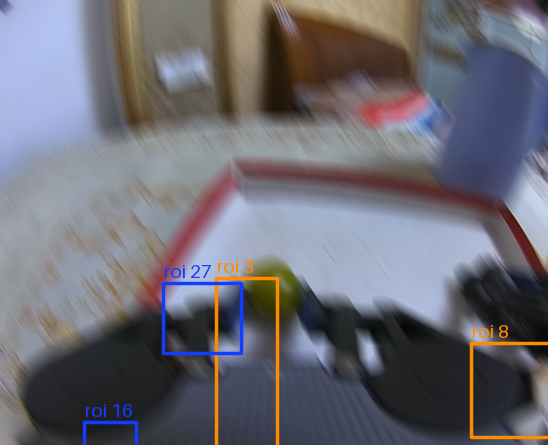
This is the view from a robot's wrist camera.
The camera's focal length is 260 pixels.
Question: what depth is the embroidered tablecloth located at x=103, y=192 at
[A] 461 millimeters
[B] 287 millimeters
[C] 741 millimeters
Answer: B

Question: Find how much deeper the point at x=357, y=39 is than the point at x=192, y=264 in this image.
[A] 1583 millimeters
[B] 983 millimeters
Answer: B

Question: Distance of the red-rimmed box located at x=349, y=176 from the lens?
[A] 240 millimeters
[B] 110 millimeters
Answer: A

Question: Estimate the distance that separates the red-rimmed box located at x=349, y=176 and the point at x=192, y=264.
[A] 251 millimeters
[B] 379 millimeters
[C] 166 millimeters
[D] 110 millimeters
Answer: C

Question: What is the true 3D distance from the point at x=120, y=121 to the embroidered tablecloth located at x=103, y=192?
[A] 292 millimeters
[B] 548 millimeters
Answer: B

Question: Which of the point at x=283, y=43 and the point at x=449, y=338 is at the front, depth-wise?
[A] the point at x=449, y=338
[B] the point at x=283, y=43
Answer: A

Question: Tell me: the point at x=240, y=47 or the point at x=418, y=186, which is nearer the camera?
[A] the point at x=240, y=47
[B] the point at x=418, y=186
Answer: B

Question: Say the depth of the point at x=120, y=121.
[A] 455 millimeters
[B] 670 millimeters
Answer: B

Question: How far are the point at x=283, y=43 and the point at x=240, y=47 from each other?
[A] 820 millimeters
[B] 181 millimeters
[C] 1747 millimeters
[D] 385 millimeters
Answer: B

